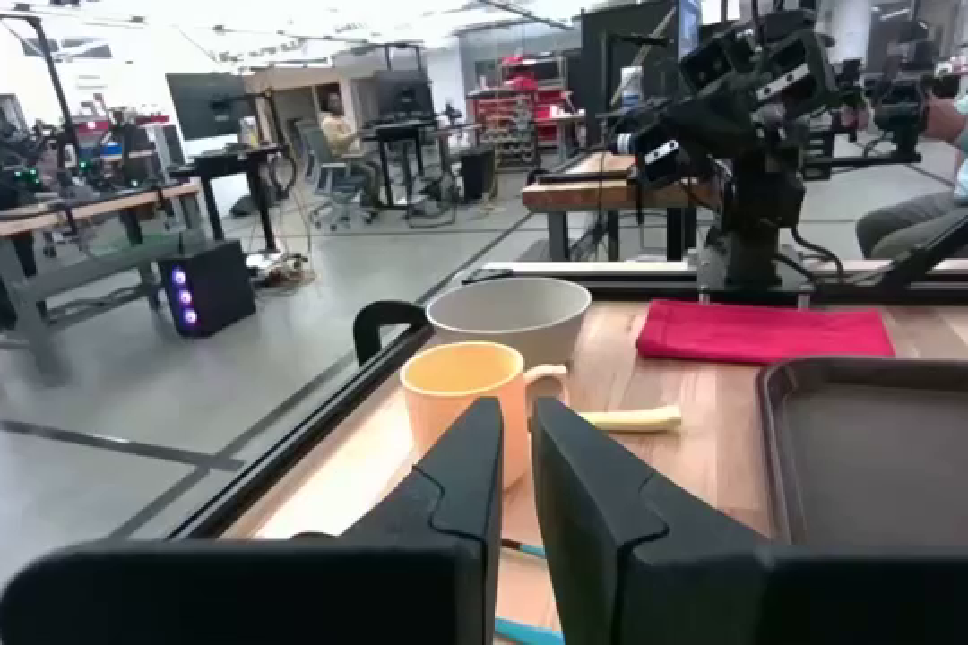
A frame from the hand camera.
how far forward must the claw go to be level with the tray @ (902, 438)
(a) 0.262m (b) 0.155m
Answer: a
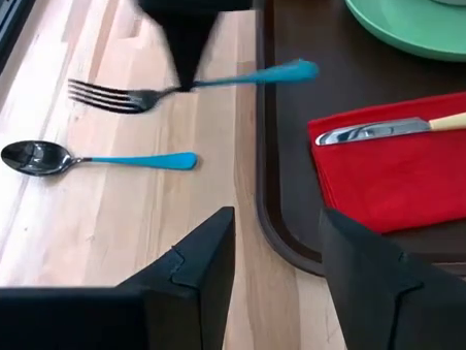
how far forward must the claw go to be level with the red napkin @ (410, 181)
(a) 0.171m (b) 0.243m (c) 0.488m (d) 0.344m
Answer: a
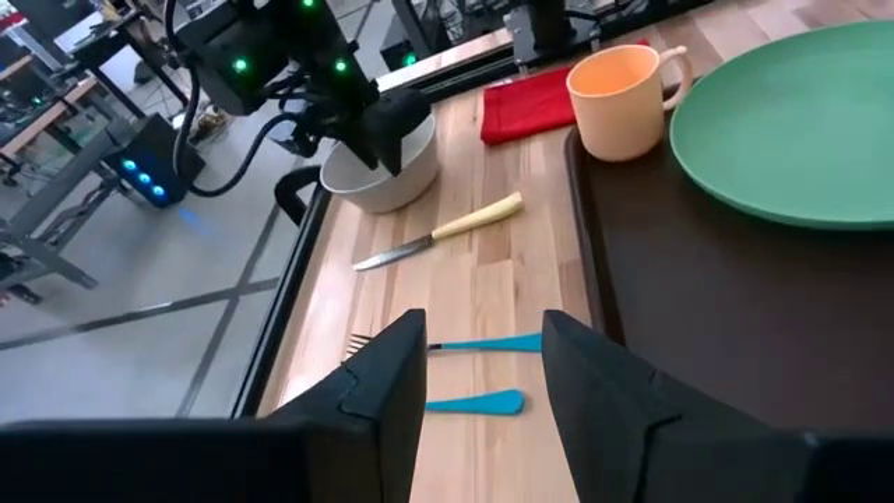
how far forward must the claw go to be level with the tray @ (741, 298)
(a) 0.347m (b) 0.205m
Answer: b
